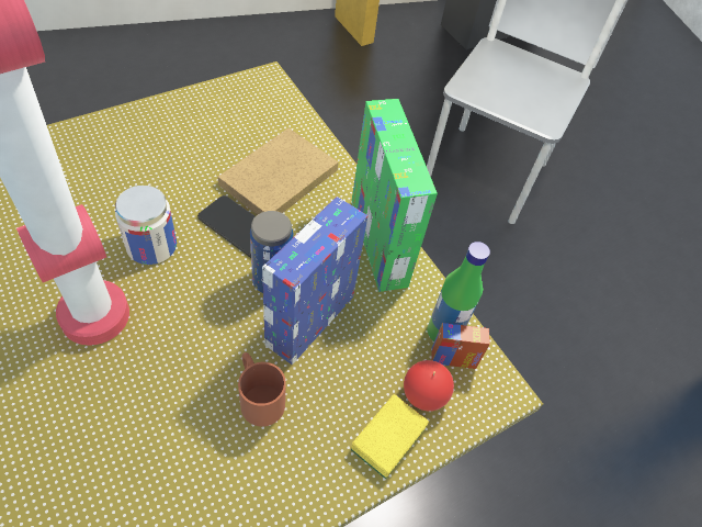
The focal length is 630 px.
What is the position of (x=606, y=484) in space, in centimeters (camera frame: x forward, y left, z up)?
(192.6, -77.5, -67.2)

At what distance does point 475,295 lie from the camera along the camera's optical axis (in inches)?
37.56

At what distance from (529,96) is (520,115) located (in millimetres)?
120

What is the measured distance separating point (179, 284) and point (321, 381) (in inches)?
11.88

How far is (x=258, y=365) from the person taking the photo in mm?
932

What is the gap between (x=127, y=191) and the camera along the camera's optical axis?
104.5 centimetres

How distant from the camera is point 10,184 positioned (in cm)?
68.4

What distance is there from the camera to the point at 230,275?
1111mm

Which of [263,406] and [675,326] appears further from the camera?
[675,326]

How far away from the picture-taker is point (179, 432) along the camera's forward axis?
3.086 ft

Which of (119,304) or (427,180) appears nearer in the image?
(427,180)

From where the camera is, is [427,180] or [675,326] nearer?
[427,180]

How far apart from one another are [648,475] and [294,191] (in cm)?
149.8

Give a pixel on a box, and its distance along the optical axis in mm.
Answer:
(278,174), 1227 mm

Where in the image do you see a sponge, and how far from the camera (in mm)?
(389,436), 939 mm

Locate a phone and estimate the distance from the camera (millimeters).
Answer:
(229, 222), 1168 millimeters

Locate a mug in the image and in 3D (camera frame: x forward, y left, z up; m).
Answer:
(261, 391), at (0.986, 0.139, -0.199)

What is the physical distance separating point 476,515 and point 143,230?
1.33 metres

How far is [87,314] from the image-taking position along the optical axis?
38.29 inches

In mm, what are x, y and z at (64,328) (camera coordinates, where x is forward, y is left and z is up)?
(985, 446, -101)

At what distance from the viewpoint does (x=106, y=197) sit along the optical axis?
3.890ft
